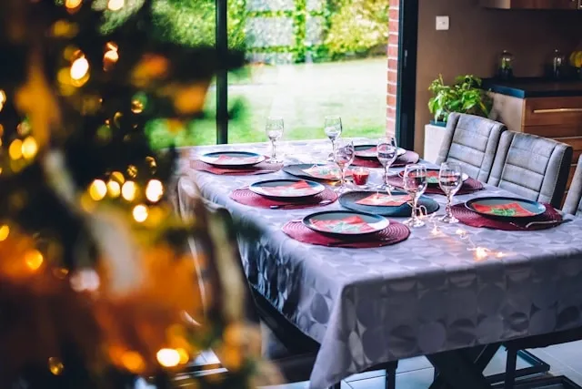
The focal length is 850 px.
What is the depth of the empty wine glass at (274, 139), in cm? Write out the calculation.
Opposite edges: (274, 116), (274, 162)
Physical size ≈ 17.1 cm
Size in pixels = 162 - 116 = 46 px
Depth = focal length × physical size / size in pixels = 850 × 17.1 / 46 = 316.0 cm
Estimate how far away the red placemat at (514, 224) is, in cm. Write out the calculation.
Opposite edges: (454, 216), (563, 218)
Physical size ≈ 31.1 cm
Size in pixels = √((563 - 454)² + (218 - 216)²) = 109 px
Depth = focal length × physical size / size in pixels = 850 × 31.1 / 109 = 242.5 cm
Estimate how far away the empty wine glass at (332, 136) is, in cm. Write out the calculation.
Opposite edges: (333, 115), (333, 160)
Physical size ≈ 16.4 cm
Size in pixels = 160 - 115 = 45 px
Depth = focal length × physical size / size in pixels = 850 × 16.4 / 45 = 309.8 cm
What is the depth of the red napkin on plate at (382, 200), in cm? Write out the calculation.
Opposite edges: (359, 199), (409, 201)
Physical size ≈ 15.5 cm
Size in pixels = √((409 - 359)² + (201 - 199)²) = 50 px
Depth = focal length × physical size / size in pixels = 850 × 15.5 / 50 = 263.5 cm
